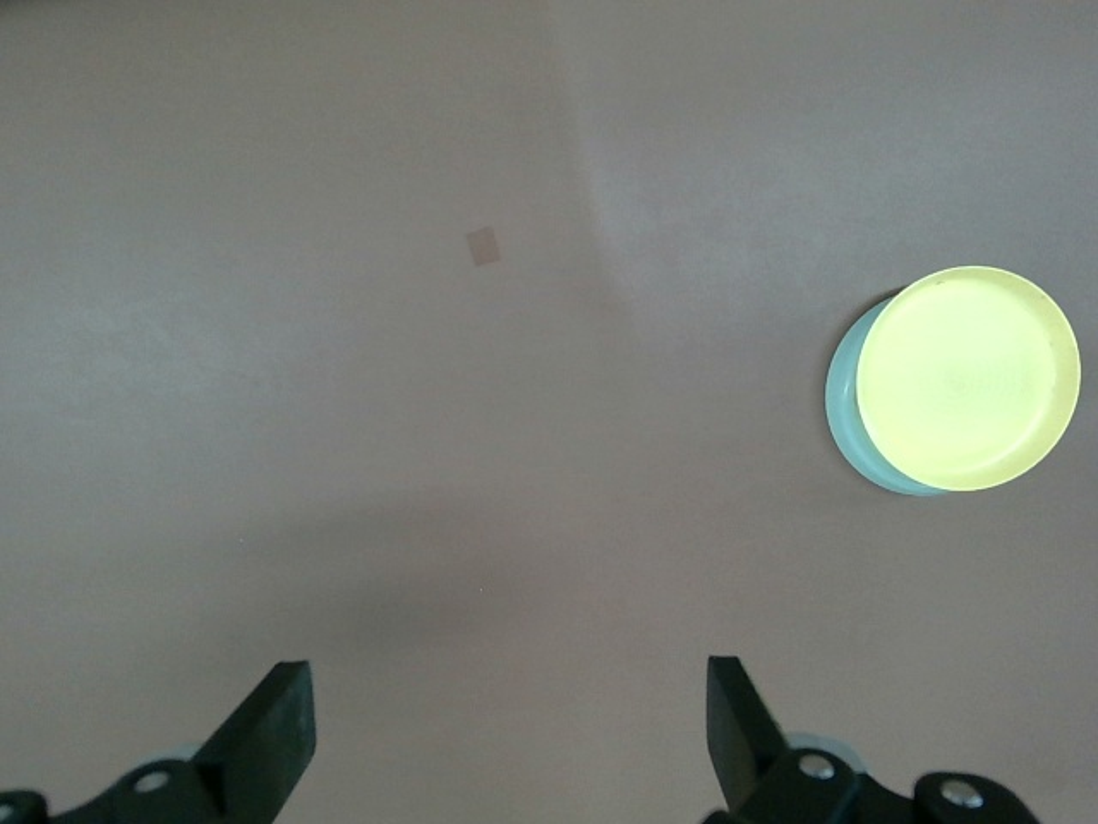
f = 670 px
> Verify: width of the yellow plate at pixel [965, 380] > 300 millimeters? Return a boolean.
false
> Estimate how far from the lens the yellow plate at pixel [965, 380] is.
approx. 55.6 centimeters
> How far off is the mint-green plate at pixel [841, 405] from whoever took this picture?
approx. 56.6 centimeters
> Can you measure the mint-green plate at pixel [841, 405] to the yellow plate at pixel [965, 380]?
approx. 10.4 centimeters
